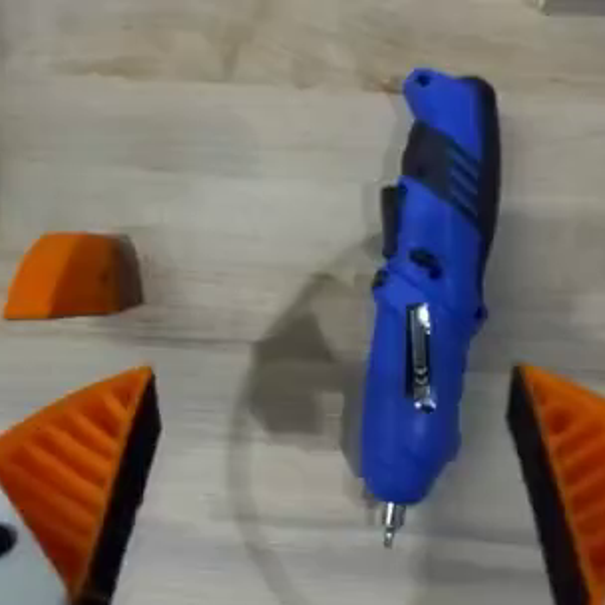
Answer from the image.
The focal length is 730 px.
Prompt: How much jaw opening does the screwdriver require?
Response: Just about 5.1 cm.

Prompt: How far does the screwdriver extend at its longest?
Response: Somewhere around 19.6 cm.

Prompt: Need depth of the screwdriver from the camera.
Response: I'd estimate 32.9 cm.

